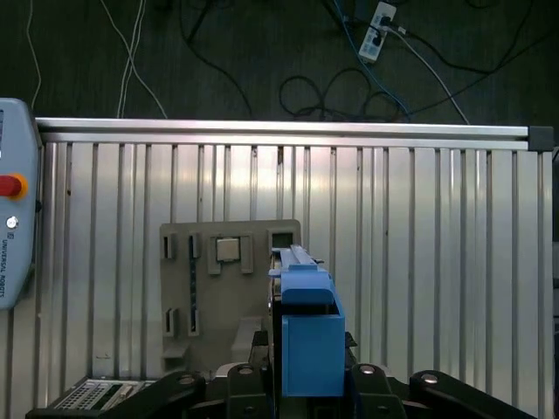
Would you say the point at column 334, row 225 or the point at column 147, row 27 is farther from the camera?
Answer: point at column 147, row 27
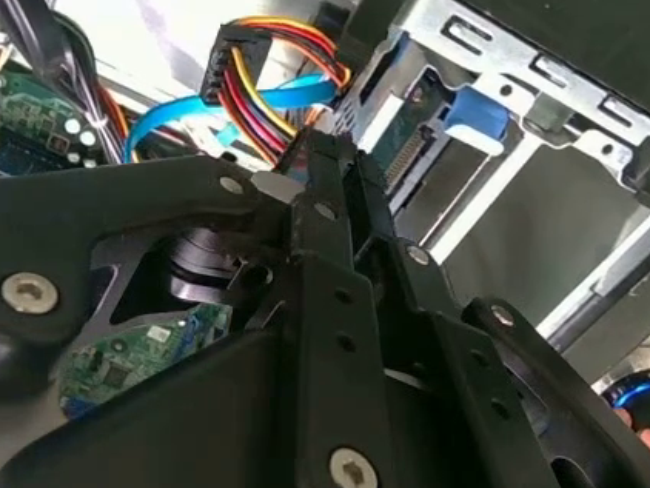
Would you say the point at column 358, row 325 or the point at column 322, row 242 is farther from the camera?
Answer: point at column 322, row 242
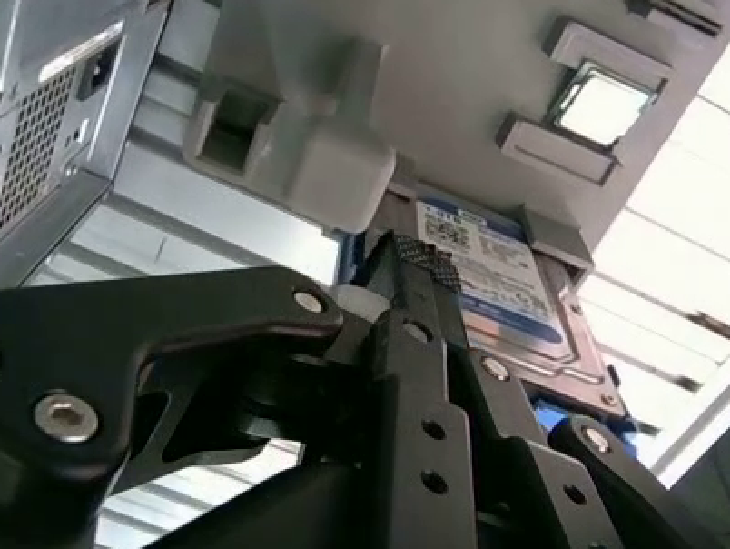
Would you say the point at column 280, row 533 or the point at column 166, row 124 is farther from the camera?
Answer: point at column 166, row 124
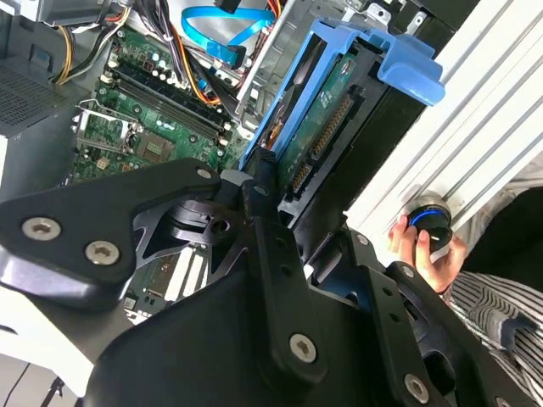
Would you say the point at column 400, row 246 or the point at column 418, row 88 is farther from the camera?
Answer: point at column 400, row 246
